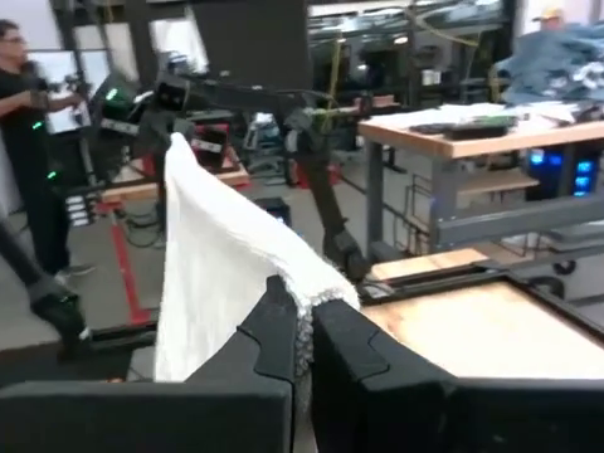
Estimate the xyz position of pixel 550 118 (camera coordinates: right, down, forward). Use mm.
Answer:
(833, -363, 1446)

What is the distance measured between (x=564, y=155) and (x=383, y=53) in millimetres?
3019

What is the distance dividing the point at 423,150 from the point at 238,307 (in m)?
1.460

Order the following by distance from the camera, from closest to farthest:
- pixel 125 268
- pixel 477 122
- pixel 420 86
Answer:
pixel 477 122 → pixel 125 268 → pixel 420 86

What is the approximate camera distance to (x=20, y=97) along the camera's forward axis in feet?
6.421

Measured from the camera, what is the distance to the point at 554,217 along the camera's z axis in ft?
5.128

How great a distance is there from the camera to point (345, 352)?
0.066 m

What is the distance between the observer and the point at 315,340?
8.0cm

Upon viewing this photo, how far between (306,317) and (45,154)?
2513 mm

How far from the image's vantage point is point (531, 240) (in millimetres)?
1811

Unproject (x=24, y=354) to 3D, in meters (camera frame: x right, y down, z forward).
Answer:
(-1.419, 0.655, 1.958)

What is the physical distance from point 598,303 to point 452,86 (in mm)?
3055

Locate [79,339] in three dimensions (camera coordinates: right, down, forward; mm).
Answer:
(-454, 230, 794)

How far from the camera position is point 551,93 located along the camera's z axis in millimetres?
1629

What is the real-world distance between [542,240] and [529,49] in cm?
78.6

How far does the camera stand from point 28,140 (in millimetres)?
2086

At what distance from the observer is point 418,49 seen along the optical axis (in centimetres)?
470.9

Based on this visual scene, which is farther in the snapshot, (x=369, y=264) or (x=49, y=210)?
(x=49, y=210)

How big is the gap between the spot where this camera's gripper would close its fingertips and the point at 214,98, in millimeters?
628

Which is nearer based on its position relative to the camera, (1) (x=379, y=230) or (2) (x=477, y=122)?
(2) (x=477, y=122)

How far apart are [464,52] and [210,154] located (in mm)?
4890

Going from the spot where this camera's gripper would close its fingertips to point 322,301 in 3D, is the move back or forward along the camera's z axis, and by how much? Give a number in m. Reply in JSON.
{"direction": "back", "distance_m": 0.021}

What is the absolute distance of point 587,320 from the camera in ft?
2.658

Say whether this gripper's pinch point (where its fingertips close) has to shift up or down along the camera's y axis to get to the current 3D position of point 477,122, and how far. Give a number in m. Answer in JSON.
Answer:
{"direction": "up", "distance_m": 0.364}

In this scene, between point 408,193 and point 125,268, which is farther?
point 125,268

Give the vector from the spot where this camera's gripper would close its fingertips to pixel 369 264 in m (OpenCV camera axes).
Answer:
(0.145, 0.066, 0.804)

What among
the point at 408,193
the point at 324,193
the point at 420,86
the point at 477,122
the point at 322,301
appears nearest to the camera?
the point at 322,301
